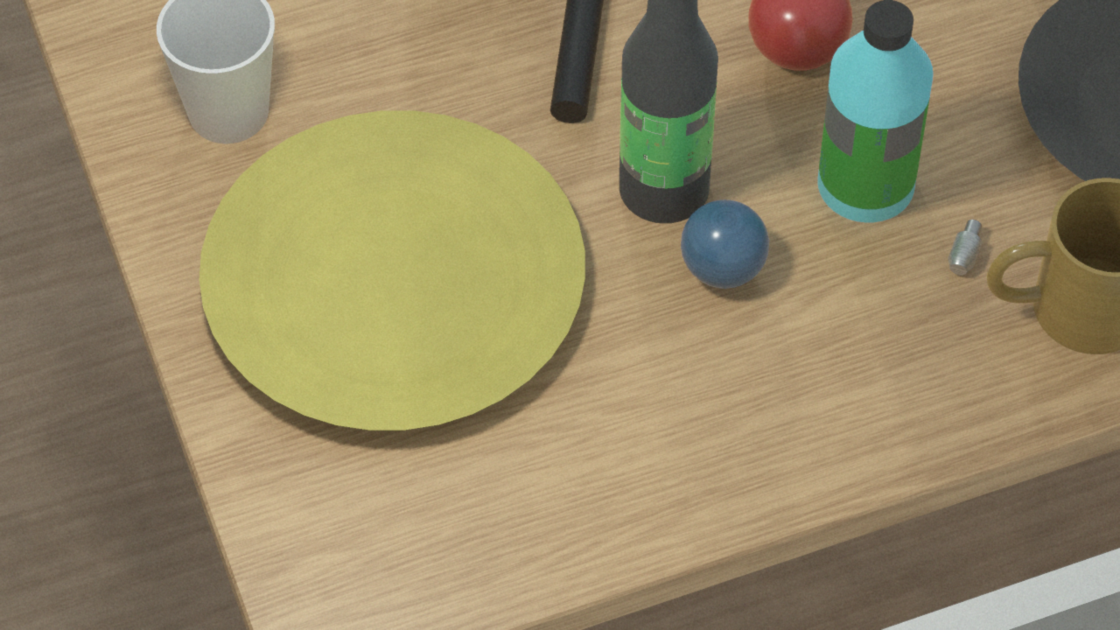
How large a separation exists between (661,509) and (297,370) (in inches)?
9.72

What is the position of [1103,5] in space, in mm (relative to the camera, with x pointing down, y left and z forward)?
(-211, -370, 2075)

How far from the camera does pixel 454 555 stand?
1.86 m

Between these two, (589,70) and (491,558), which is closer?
(491,558)

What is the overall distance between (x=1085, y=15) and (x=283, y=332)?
589mm

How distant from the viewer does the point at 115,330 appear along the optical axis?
2780mm

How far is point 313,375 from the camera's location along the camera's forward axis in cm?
192.1

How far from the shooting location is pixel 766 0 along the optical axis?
202.7 centimetres

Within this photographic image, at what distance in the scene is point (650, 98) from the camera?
1888mm

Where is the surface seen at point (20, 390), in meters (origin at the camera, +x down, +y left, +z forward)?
(0.068, 0.486, 2.745)

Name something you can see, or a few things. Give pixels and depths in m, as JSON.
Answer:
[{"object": "bottle", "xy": [875, 117], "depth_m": 1.902}, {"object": "mug", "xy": [1064, 282], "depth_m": 1.895}]

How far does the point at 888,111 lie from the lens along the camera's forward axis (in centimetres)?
189.6

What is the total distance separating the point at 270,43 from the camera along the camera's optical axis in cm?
196.8

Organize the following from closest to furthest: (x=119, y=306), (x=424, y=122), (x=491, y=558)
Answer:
(x=491, y=558)
(x=424, y=122)
(x=119, y=306)

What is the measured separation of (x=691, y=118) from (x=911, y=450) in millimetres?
248

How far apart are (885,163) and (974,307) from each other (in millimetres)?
111

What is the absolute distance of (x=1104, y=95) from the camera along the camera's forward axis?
80.65 inches
